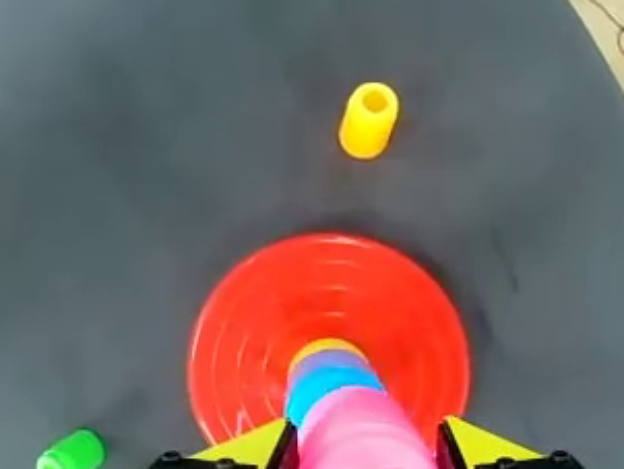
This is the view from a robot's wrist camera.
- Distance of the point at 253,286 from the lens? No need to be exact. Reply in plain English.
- The camera sees the point at 253,286 at a depth of 247 millimeters.
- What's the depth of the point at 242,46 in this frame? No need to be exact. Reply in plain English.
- The point at 242,46 has a depth from the camera of 299 millimeters.
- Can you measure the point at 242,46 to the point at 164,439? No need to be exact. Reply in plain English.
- A string stretched from the point at 242,46 to the point at 164,439 would measure 276 millimeters.
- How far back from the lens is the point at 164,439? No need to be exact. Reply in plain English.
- The range from the camera to the point at 164,439 is 253 millimeters.
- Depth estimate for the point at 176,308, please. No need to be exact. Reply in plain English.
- The point at 176,308 sits 268 millimeters from the camera.
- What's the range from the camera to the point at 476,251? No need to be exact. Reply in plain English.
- In this image, the depth of the point at 476,251 is roughly 268 millimeters.
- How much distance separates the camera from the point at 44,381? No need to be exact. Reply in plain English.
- As far as I can tell, the point at 44,381 is 261 millimeters from the camera.
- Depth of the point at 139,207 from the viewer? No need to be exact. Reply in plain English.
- The point at 139,207 is at a depth of 280 millimeters.
